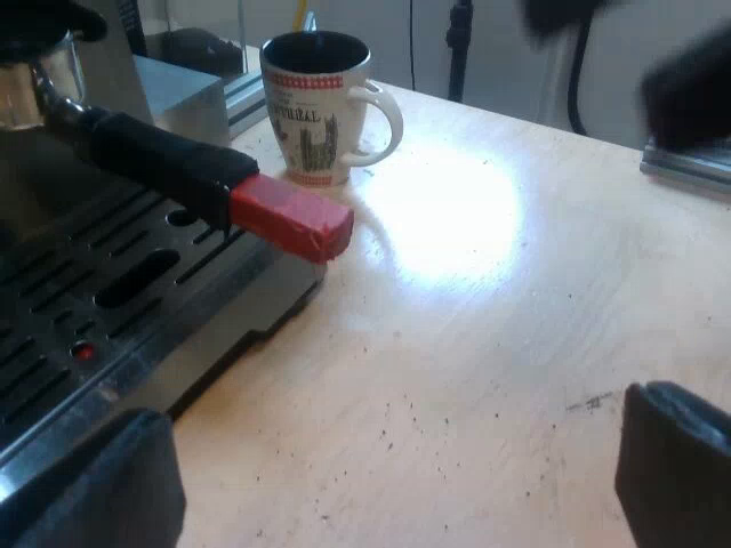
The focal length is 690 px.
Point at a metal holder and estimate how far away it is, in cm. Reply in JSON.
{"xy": [35, 86], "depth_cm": 30.3}
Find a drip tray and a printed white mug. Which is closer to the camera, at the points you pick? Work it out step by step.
Drip tray: pixel (114, 285), depth ≈ 37.5 cm
Printed white mug: pixel (320, 103), depth ≈ 49.7 cm
Comparison: 37.5 < 49.7
Closer to the camera: drip tray
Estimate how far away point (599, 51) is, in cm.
149.1
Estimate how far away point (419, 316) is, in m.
0.440
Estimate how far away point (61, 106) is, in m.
0.311
